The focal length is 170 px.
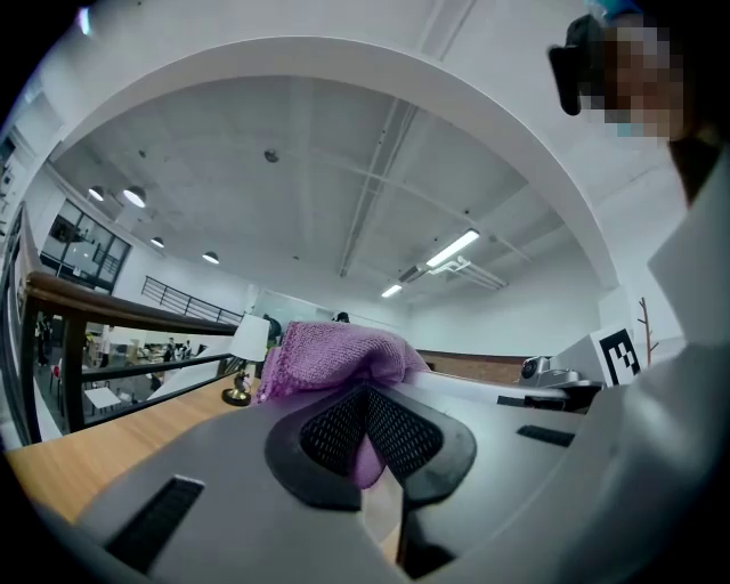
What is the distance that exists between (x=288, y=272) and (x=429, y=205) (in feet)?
17.060

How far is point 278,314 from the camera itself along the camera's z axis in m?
6.219

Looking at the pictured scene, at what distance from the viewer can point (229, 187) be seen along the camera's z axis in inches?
119.85

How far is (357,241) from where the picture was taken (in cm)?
387.6

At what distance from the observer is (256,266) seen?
5649 mm

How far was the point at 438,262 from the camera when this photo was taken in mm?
3047

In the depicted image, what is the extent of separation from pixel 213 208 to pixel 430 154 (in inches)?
222.07

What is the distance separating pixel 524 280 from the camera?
2.528 meters

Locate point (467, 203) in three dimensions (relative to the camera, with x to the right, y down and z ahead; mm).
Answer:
(1647, -1452, 2324)

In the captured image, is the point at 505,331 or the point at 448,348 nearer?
the point at 505,331

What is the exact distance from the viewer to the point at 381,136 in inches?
64.82

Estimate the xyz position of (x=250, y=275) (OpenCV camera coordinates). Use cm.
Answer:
(-411.6, -68.5, 557.0)

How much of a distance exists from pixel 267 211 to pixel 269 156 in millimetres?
2560

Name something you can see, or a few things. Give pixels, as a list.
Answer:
- cloth (338,348)

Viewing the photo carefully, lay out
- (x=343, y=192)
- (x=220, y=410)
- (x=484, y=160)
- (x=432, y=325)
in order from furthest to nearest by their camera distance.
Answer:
(x=432, y=325) > (x=343, y=192) > (x=484, y=160) > (x=220, y=410)

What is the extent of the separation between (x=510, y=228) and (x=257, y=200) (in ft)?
17.095

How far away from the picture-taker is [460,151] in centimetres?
164.3

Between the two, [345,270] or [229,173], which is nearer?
[229,173]
